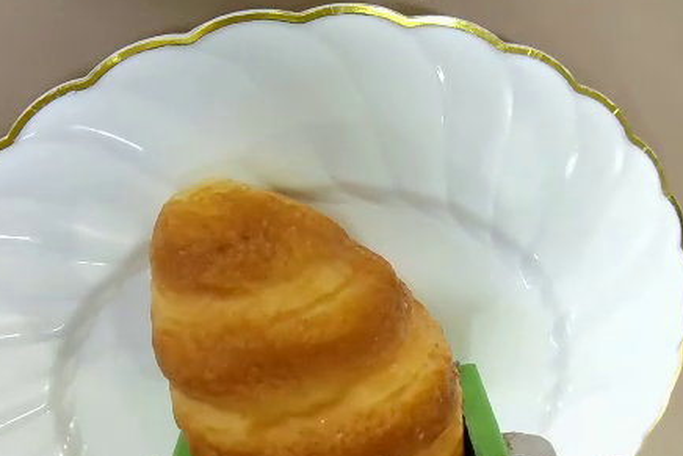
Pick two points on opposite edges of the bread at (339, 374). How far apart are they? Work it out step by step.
Physical size ≈ 5.6 cm
Edges: (178, 424), (447, 341)
Apparent size = √((447 − 178)² + (424 − 341)²) = 282 px
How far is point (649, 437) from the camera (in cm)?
18.8
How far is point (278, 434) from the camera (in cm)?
9.6
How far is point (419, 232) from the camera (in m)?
0.122
